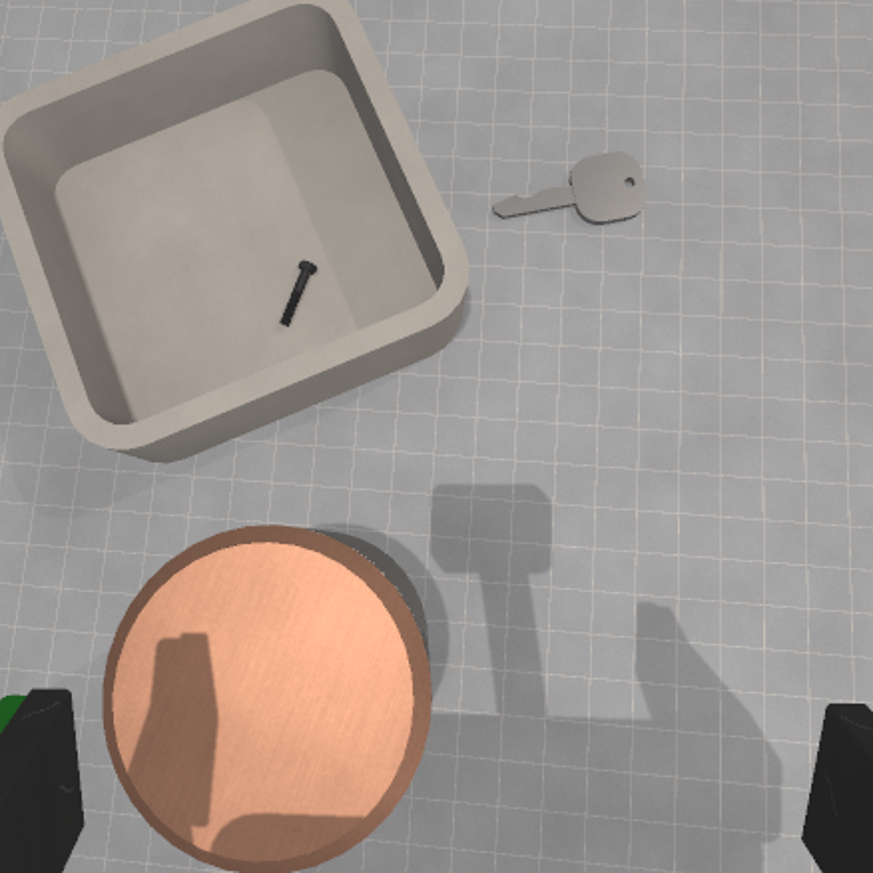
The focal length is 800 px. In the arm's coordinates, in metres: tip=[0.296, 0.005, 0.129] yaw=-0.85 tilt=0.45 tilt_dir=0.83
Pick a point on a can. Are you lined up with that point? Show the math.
Can: pixel (270, 696)
Spot straight below the gripper: (431, 636)
Error right in the image ~ -0.036 m
Error up in the image ~ -0.002 m
Image right, in the arm's axes = (cos(yaw), sin(yaw)) = (cos(-0.85), sin(-0.85)) = (0.660, -0.751)
Image up, in the arm's axes = (-sin(yaw), cos(yaw)) = (0.751, 0.660)
Move = error right * image right + error up * image up = -0.036 * (0.660, -0.751) + (-0.002) * (0.751, 0.660) = (-0.025, 0.026) m
Target = tip + move = (0.296, 0.005) + (-0.025, 0.026) = (0.271, 0.031) m
Length of the move = sqrt((-0.025)**2 + 0.026**2) = 0.036 m
Lined up (within 0.02 m)? 0.036 >= 0.02, so no
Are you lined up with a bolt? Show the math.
Bolt: pixel (297, 290)
Spot straight below the gripper: (431, 636)
Error right in the image ~ -0.050 m
Error up in the image ~ 0.124 m
Image right, in the arm's axes = (cos(yaw), sin(yaw)) = (cos(-0.85), sin(-0.85)) = (0.660, -0.751)
Image up, in the arm's axes = (-sin(yaw), cos(yaw)) = (0.751, 0.660)
Move = error right * image right + error up * image up = -0.050 * (0.660, -0.751) + 0.124 * (0.751, 0.660) = (0.060, 0.119) m
Target = tip + move = (0.296, 0.005) + (0.060, 0.119) = (0.356, 0.124) m
Length of the move = sqrt(0.060**2 + 0.119**2) = 0.133 m
Lined up (within 0.02 m)? 0.133 >= 0.02, so no
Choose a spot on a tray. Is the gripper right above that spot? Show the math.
Tray: pixel (218, 224)
Spot straight below the gripper: (431, 636)
Error right in the image ~ -0.083 m
Error up in the image ~ 0.151 m
Image right, in the arm's axes = (cos(yaw), sin(yaw)) = (cos(-0.85), sin(-0.85)) = (0.660, -0.751)
Image up, in the arm's axes = (-sin(yaw), cos(yaw)) = (0.751, 0.660)
Move = error right * image right + error up * image up = -0.083 * (0.660, -0.751) + 0.151 * (0.751, 0.660) = (0.059, 0.162) m
Target = tip + move = (0.296, 0.005) + (0.059, 0.162) = (0.355, 0.167) m
Length of the move = sqrt(0.059**2 + 0.162**2) = 0.172 m
Lined up (within 0.02 m)? 0.172 >= 0.02, so no
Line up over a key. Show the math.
Key: pixel (588, 192)
Spot straight below the gripper: (431, 636)
Error right in the image ~ 0.059 m
Error up in the image ~ 0.164 m
Image right, in the arm's axes = (cos(yaw), sin(yaw)) = (cos(-0.85), sin(-0.85)) = (0.660, -0.751)
Image up, in the arm's axes = (-sin(yaw), cos(yaw)) = (0.751, 0.660)
Move = error right * image right + error up * image up = 0.059 * (0.660, -0.751) + 0.164 * (0.751, 0.660) = (0.162, 0.064) m
Target = tip + move = (0.296, 0.005) + (0.162, 0.064) = (0.458, 0.069) m
Length of the move = sqrt(0.162**2 + 0.064**2) = 0.174 m
Lined up before the move (within 0.02 m)? 0.174 >= 0.02, so no
